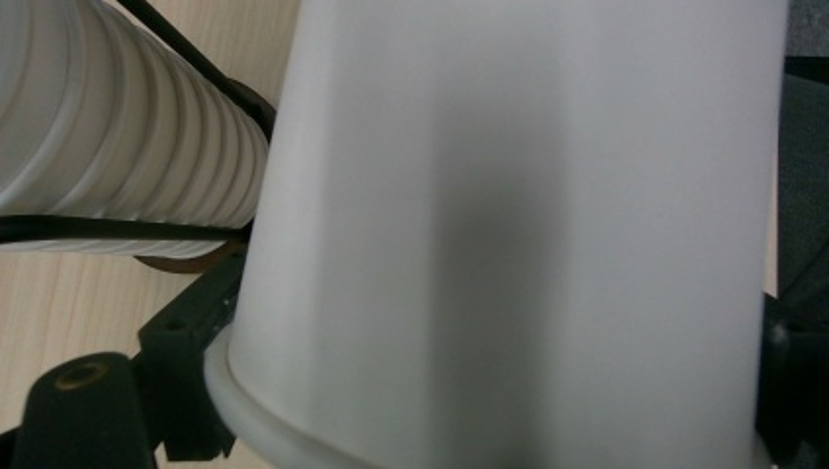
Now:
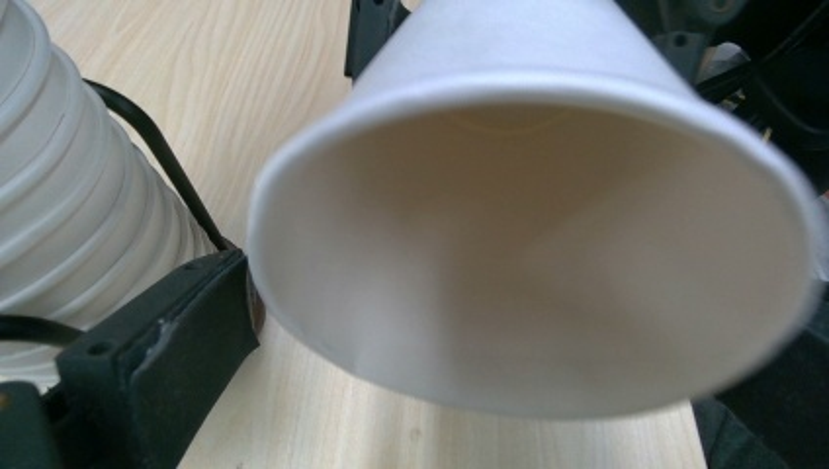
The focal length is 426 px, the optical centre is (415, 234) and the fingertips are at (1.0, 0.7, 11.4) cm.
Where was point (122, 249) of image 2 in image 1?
[105, 128]
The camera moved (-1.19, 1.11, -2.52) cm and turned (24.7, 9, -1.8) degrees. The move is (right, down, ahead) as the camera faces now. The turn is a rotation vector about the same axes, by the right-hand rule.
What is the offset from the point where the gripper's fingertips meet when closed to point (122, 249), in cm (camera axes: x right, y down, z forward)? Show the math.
Same point in image 1: (105, 128)
Lens distortion: small
Without the rotation = (105, 128) rotated by (-24.7, -9, 1.8) degrees = (-3, 301)
Disparity in x = -3 - 122 = -125 px
Pixels from centre = -3 - 415 = -418 px
Depth = (focal length * move right - pixels from centre * move ahead) / disparity = (426 * (-1.19) - (-418) * (-2.52)) / (-125) = (-506.94 - 1053.36) / (-125) = -1560.3 / (-125) = 12.5 cm
Right of the camera = (x - centre x) * depth / focal length = (122 - 415) * 12.5 / 426 = -8.6 cm
Down from the camera = (y - centre y) * depth / focal length = (249 - 234) * 12.5 / 426 = 0.4 cm
Offset = (right, down, depth) - fingertips = (-8.6, 0.4, 12.5) - (1.0, 0.7, 11.4) = (-9.6, -0.3, 1.1) cm
Is that point where the fingertips would close? no
